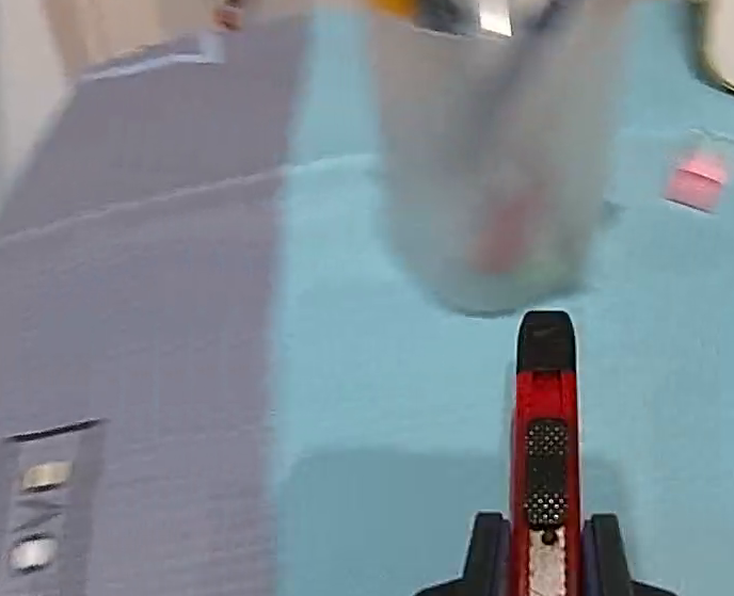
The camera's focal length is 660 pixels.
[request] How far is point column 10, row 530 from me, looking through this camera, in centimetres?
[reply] 17.5 cm.
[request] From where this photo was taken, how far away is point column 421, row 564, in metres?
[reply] 0.150 m.
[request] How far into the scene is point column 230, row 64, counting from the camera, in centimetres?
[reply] 37.7 cm.
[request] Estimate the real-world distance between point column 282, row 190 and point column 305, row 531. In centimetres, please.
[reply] 15.1 cm.
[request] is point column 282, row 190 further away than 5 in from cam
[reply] Yep.
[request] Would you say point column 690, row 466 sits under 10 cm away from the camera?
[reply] Nope.
